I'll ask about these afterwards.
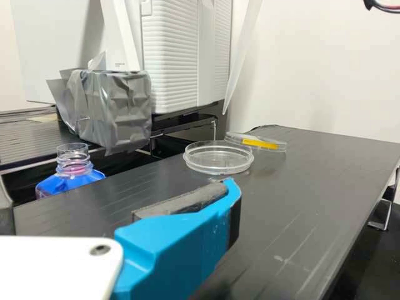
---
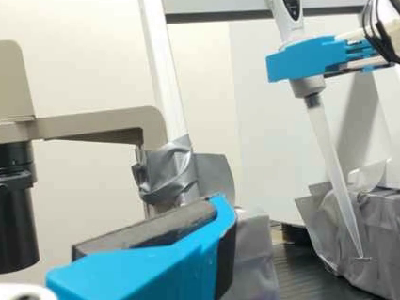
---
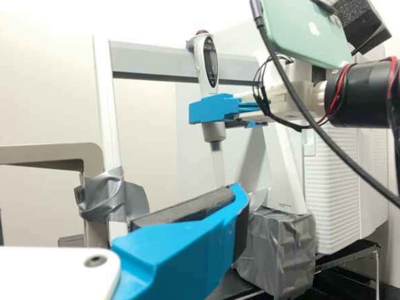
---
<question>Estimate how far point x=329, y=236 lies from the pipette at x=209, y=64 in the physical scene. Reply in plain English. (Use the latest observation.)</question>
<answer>As the crow flies, the pipette at x=209, y=64 to point x=329, y=236 is 34.0 cm.</answer>
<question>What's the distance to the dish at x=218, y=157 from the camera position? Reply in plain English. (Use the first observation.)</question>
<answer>From the lens, the dish at x=218, y=157 is about 39.3 cm away.</answer>
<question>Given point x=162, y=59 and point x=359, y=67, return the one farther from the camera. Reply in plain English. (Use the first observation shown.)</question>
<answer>Given point x=162, y=59 and point x=359, y=67, the farther one from the lens is point x=359, y=67.</answer>
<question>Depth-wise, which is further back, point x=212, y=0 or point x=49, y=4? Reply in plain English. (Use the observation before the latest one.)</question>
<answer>Of point x=212, y=0 and point x=49, y=4, the one with the larger depth is point x=49, y=4.</answer>
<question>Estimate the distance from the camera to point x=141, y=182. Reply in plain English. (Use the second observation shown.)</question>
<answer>Relative to the camera, point x=141, y=182 sits at a depth of 39.3 cm.</answer>
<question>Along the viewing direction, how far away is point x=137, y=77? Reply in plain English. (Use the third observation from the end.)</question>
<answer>The image puts point x=137, y=77 at a depth of 44.3 cm.</answer>
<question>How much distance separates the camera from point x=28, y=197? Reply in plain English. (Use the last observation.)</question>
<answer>The distance between the lens and point x=28, y=197 is 93.2 cm.</answer>
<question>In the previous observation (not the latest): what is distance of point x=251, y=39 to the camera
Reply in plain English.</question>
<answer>Measured from the camera, point x=251, y=39 is 72.0 cm away.</answer>
